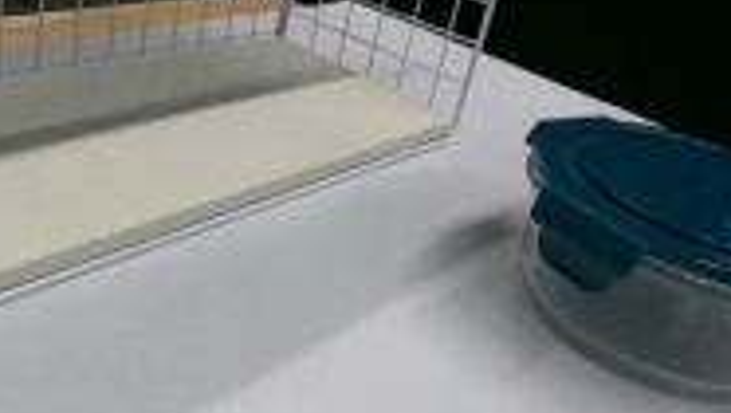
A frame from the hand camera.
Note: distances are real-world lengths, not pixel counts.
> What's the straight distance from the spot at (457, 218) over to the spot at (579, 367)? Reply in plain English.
0.119 m or so.
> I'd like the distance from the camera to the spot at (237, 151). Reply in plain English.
Depth: 0.435 m.
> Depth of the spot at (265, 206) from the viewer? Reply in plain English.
About 0.417 m.
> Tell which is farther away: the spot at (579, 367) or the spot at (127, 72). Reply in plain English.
That would be the spot at (127, 72).
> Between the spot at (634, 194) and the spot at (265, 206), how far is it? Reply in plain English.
Estimated: 0.167 m.
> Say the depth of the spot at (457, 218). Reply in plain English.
Looks like 0.461 m.
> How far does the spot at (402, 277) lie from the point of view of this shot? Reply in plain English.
The spot at (402, 277) sits about 0.396 m away.
